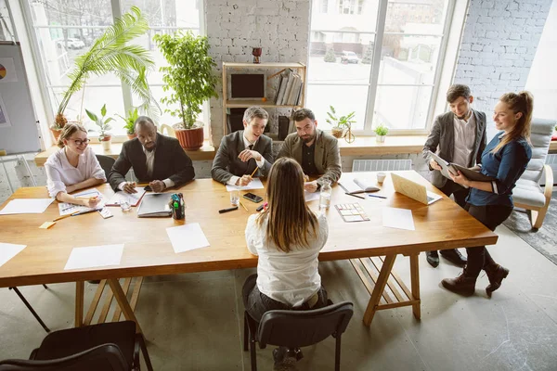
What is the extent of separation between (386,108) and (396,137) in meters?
0.40

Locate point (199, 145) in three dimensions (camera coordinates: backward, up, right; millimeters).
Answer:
(-3980, 449, -883)

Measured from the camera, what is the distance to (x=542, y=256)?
3.39 meters

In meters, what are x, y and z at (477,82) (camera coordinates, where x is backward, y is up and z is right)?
(-4.29, 1.24, 2.39)

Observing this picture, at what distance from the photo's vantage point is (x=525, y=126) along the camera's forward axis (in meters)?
2.33

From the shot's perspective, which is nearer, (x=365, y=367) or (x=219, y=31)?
(x=365, y=367)

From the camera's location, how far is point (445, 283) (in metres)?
2.94

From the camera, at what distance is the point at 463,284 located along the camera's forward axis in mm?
2875

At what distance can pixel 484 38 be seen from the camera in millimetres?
4082

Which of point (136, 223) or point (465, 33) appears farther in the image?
point (465, 33)

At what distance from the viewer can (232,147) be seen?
3074 millimetres

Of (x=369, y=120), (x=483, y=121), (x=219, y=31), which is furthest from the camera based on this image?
(x=369, y=120)

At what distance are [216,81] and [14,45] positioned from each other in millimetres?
1823

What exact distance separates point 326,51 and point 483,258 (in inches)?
110

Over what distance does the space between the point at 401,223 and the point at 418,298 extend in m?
0.68

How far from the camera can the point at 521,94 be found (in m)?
2.31

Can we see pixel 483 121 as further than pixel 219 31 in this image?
No

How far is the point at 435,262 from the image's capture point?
321cm

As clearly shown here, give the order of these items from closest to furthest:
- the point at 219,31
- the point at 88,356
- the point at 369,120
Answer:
the point at 88,356
the point at 219,31
the point at 369,120

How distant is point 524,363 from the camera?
7.55 ft

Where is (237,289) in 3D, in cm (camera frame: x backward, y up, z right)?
(-288, -84, -33)

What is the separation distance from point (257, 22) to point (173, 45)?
0.91 meters

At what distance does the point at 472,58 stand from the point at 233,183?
3313mm
